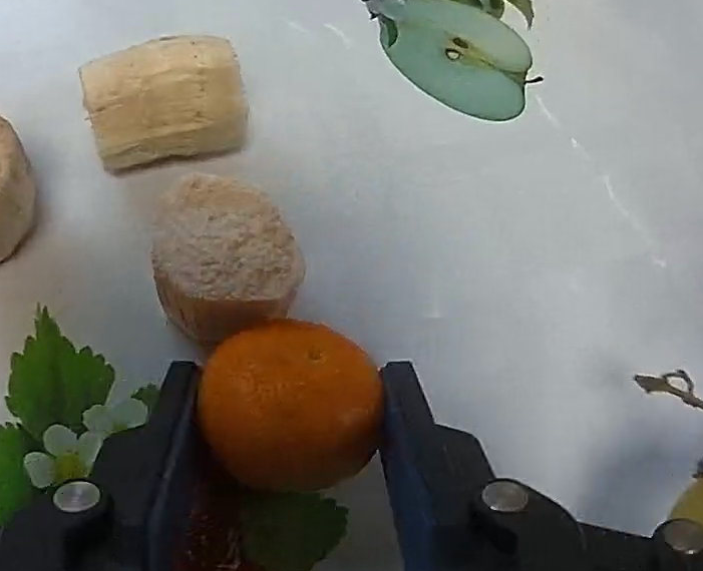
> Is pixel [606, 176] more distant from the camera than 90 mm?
Yes
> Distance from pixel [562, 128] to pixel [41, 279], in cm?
~16.6 cm
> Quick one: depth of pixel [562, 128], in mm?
Approximately 196 mm.
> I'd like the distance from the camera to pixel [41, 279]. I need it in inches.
5.1 in or so.
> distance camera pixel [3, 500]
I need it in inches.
Roughly 4.2 in.
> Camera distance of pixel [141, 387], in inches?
I'd estimate 5.0 in.
